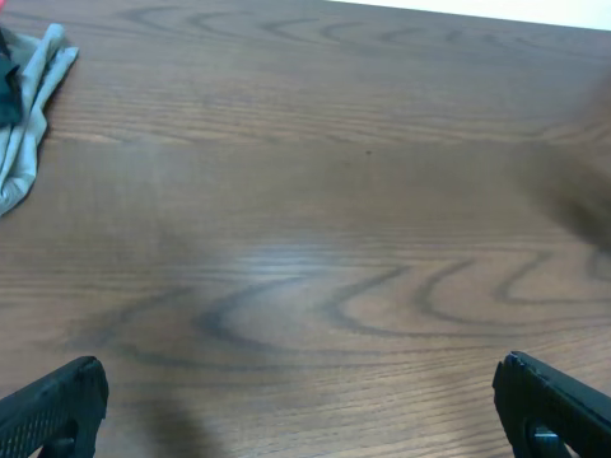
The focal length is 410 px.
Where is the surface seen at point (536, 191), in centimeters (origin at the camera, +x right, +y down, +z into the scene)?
(30.6, -5.0, 54.8)

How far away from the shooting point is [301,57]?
1.976 ft

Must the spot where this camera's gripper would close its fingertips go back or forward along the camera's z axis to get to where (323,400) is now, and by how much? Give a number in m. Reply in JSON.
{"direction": "forward", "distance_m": 0.248}

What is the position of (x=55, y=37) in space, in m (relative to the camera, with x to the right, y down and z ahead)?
(-0.291, -0.223, 0.474)

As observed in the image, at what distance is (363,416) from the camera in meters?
0.342

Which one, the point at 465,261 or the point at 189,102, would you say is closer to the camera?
the point at 465,261

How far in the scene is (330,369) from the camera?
1.173 feet

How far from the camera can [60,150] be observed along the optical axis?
42.4 cm

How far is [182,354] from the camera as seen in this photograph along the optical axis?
33.9cm

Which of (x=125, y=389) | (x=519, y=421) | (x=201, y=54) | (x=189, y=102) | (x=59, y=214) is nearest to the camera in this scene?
(x=519, y=421)

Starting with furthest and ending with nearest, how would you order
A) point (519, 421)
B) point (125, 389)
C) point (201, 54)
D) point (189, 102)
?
1. point (201, 54)
2. point (189, 102)
3. point (125, 389)
4. point (519, 421)

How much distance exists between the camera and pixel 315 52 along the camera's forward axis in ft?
2.028

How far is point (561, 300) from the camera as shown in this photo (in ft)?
1.490

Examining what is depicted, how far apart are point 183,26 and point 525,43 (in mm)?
625

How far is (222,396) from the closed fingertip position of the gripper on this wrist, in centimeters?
26.1

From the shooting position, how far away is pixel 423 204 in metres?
0.491

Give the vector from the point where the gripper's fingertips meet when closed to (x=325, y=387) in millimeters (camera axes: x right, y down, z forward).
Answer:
(18, 100, 253)

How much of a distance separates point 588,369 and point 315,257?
297mm

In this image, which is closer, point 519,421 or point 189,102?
point 519,421

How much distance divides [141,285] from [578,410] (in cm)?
35.1

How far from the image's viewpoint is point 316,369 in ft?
1.165

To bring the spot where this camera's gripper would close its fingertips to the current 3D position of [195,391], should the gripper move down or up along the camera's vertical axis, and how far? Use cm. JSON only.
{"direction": "down", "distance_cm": 9.5}

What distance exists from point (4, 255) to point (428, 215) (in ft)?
1.396

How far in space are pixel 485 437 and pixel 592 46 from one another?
2.795 ft

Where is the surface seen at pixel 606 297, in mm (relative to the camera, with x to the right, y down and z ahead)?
(344, 78, 470)

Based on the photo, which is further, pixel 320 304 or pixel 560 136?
pixel 560 136

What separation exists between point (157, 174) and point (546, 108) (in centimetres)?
61.2
